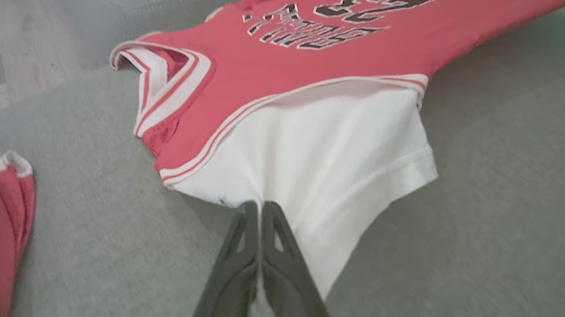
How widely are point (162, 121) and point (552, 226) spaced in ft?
0.800

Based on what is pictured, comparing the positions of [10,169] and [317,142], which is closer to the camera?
[317,142]

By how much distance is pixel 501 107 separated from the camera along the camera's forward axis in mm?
242

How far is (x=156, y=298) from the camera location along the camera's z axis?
0.146m

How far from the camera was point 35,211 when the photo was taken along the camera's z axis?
0.177 metres

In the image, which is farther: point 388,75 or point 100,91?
point 100,91

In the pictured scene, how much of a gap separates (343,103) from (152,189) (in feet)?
0.399

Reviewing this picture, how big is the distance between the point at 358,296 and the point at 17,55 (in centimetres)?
129.0

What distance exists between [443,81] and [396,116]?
12.7cm

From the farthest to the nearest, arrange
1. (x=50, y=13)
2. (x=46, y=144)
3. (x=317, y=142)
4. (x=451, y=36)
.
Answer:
(x=50, y=13) > (x=451, y=36) > (x=46, y=144) > (x=317, y=142)

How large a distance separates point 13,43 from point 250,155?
1.335 m

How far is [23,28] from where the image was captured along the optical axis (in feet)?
3.586

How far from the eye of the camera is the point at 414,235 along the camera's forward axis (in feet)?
0.569

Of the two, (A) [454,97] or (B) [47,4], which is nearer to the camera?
(A) [454,97]

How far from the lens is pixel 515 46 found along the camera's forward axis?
0.977 feet

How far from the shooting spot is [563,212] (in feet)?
0.621

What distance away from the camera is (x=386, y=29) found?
10.61 inches

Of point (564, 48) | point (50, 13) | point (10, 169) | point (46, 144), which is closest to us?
point (10, 169)

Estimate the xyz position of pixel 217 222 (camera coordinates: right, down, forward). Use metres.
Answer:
(-0.037, 0.036, 0.173)

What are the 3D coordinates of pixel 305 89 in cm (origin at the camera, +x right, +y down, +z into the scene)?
(1.3, -4.0, 19.1)

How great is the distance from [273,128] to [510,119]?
0.185 metres

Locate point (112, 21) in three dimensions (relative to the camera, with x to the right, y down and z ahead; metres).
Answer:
(-0.262, -0.212, 0.482)

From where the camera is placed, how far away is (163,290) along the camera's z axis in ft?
0.486
